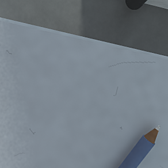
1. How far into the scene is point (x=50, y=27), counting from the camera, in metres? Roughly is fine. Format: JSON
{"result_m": 0.96}
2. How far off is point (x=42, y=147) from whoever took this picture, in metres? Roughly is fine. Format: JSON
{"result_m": 0.14}
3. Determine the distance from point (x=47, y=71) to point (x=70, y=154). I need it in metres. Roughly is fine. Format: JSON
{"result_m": 0.06}
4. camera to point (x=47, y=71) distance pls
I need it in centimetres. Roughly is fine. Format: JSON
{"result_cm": 13}
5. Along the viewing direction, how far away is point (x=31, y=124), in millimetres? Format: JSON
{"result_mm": 138}
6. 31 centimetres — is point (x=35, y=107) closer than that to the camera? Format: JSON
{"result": true}
